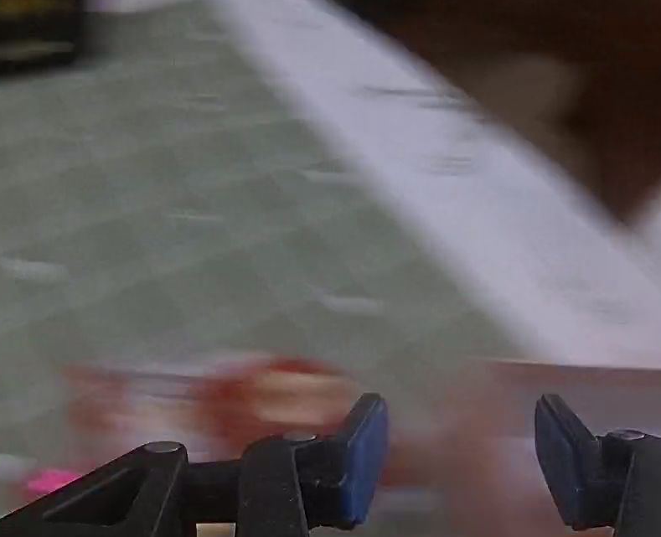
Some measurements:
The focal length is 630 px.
Prompt: I want to know how far the spot at pixel (344, 343) is from the camera.
A: 148 millimetres
B: 308 millimetres
C: 643 millimetres
Response: B

Prompt: I want to know how far the spot at pixel (560, 193) is from the camera.
A: 432 millimetres
B: 125 millimetres
C: 232 millimetres
D: 805 millimetres
Response: A

Prompt: I want to know how far the spot at pixel (514, 65) is from the camera.
A: 884 millimetres
B: 454 millimetres
Response: A

